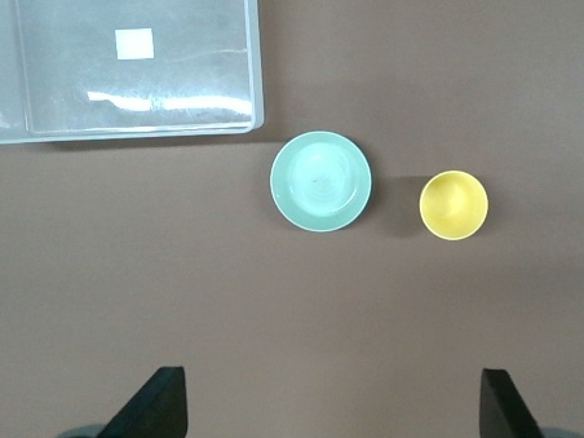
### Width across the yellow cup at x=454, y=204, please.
3.1 in.

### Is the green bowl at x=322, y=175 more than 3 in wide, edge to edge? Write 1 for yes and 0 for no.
1

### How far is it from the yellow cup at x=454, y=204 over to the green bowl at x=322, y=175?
6.6 in.

